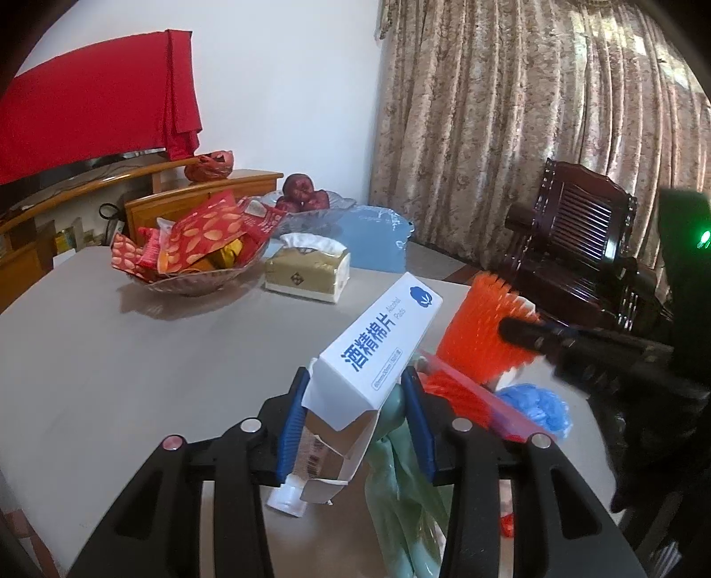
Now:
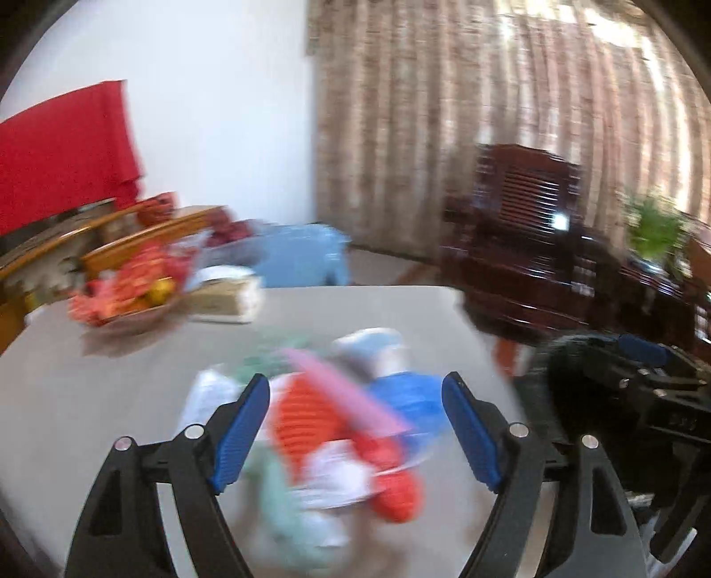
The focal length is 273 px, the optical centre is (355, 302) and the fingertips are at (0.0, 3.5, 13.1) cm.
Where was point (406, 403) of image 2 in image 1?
[536, 417]
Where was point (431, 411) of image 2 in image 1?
[553, 426]
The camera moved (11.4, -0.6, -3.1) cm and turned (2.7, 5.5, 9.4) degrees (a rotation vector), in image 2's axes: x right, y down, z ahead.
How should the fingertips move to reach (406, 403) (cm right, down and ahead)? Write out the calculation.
Same point in image 1: (536, 417)
Lens distortion: too large to triangulate
Estimated depth: about 24.1 cm
Right of the camera: about 4.7 cm
Down from the camera: about 9.5 cm
From the fingertips = (right, down, depth) - fingertips = (4.7, 9.5, 24.1) - (0.0, 3.5, 13.1) = (4.7, 6.0, 11.0) cm
Between the fingers? no
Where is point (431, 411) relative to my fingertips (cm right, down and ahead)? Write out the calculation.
Same point in image 1: (553, 426)
Lens distortion: too large to triangulate
Estimated depth: about 23.5 cm
Right of the camera: about 7.1 cm
Down from the camera: about 10.2 cm
From the fingertips = (right, down, depth) - fingertips = (7.1, 10.2, 23.5) - (0.0, 3.5, 13.1) = (7.1, 6.7, 10.4) cm
Between the fingers? no
